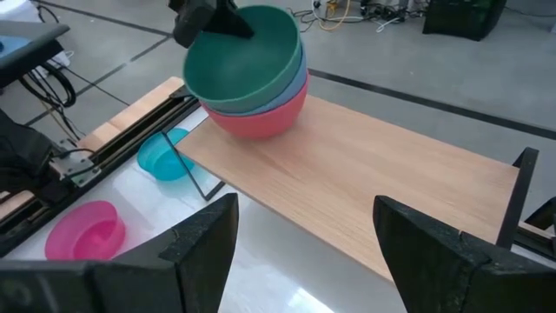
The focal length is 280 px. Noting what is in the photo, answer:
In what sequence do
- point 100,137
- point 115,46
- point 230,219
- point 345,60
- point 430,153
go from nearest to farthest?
point 230,219 → point 430,153 → point 100,137 → point 345,60 → point 115,46

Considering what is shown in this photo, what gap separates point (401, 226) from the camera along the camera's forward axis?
84mm

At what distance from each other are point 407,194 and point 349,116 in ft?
0.477

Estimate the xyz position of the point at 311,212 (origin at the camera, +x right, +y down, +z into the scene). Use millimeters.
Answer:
(36, 66, 335)

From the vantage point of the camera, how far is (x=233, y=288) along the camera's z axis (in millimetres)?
435

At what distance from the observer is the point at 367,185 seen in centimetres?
34.5

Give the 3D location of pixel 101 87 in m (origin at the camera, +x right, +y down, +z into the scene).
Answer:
(-1.512, -0.582, 2.327)

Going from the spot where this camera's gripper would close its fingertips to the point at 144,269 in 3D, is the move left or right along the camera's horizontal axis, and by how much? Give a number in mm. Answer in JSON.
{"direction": "left", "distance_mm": 33}

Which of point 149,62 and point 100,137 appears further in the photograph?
point 149,62

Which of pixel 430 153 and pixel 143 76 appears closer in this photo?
pixel 430 153

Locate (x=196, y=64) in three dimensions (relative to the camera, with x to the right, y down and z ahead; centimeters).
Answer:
(-10.8, -11.7, 35.5)

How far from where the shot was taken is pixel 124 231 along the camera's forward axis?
1.705 feet

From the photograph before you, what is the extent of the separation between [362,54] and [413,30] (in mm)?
517

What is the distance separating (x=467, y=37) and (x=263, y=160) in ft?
7.912

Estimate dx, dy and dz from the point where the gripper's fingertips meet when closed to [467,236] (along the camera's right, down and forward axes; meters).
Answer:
(0.037, 0.002, -0.039)

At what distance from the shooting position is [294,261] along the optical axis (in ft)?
1.485

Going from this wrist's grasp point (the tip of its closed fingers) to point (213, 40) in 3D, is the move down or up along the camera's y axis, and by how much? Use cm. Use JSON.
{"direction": "up", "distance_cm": 17.1}

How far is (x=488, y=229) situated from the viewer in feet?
0.925

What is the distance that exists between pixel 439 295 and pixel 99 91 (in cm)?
275.3

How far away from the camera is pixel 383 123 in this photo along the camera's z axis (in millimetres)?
398

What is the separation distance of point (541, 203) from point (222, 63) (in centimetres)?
155.4

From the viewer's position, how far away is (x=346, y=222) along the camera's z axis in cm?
31.9

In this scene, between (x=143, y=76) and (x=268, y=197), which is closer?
(x=268, y=197)

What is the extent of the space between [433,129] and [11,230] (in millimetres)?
1779

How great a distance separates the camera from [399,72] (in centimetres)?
197.5

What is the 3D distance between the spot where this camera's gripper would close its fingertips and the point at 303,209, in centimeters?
23.4

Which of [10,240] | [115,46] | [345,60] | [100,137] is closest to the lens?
[10,240]
